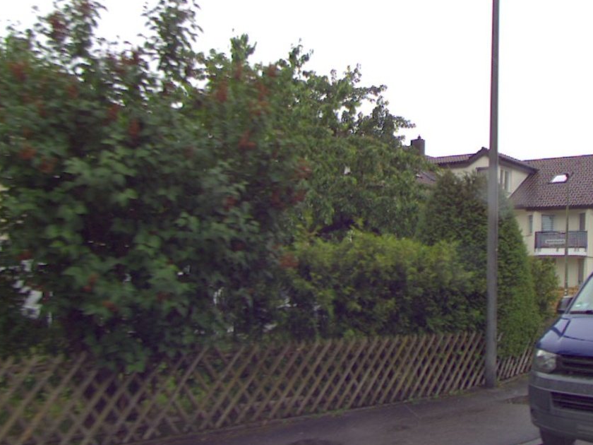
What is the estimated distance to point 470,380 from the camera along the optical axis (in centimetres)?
987

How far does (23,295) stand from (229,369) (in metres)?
2.13

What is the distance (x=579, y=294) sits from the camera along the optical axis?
675 cm

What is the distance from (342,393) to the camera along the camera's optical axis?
25.5 feet

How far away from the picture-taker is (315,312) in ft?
28.2

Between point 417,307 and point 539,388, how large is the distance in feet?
11.7

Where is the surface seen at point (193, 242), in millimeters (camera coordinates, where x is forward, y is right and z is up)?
(6092, -898, -174)

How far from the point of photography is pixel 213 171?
22.5ft

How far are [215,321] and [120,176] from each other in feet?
4.99

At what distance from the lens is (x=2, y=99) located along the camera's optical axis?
6.05 metres

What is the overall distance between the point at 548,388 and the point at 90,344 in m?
4.06

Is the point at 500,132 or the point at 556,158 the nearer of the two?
the point at 500,132

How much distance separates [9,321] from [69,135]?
1661mm

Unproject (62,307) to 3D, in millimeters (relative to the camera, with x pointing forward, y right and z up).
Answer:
(5740, -1921, -675)

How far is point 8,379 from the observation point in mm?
6341

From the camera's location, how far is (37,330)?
6.32 metres

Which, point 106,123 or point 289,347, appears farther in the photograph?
point 289,347

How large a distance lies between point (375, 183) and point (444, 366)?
7.63 meters

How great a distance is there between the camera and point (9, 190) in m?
6.33

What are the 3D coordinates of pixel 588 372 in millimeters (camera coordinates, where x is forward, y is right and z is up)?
(5652, 2404, -1187)

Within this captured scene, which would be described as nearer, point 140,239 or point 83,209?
point 140,239

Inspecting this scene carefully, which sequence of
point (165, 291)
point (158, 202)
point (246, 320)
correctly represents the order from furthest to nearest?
1. point (246, 320)
2. point (158, 202)
3. point (165, 291)

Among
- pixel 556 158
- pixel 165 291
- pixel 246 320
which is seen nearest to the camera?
pixel 165 291
